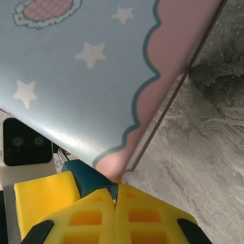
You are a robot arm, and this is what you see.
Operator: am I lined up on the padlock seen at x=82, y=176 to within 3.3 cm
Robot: yes
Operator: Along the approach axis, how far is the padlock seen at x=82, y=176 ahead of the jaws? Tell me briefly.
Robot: Looks like 0.7 cm.
